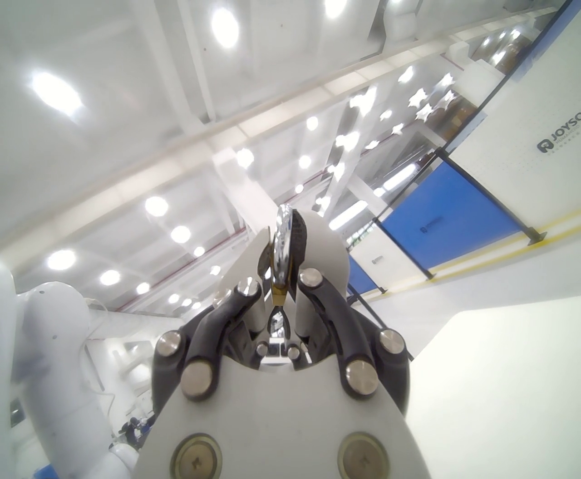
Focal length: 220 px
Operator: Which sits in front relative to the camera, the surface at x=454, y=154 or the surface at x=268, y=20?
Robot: surface at x=454, y=154
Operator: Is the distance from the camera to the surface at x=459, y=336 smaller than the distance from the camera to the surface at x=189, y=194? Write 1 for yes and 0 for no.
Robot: 1
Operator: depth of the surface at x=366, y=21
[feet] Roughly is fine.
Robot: 10
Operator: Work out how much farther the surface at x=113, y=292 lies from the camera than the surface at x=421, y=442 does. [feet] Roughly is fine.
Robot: 12
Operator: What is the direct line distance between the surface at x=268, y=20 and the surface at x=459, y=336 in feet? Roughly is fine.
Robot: 11
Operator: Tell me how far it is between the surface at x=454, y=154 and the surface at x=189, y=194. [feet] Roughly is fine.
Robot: 11
